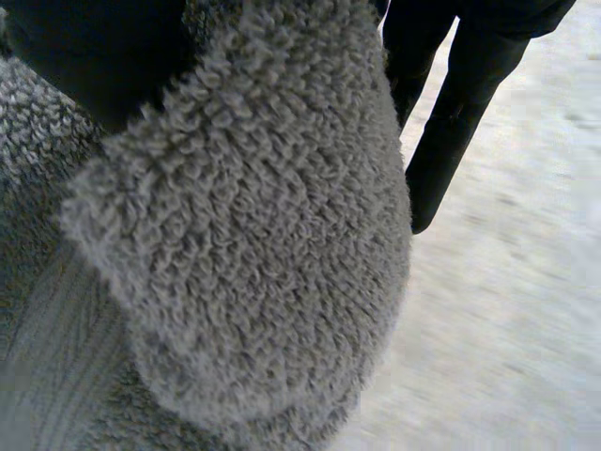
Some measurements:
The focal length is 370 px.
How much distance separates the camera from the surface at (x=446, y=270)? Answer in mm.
Around 479 millimetres
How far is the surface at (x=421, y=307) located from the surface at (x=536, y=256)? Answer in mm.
Around 172 millimetres
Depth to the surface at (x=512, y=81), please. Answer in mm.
Around 576 millimetres
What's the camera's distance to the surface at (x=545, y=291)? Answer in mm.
Around 468 millimetres
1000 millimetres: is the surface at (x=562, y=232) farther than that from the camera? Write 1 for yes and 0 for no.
0
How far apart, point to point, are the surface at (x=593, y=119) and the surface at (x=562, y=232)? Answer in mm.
Around 198 millimetres
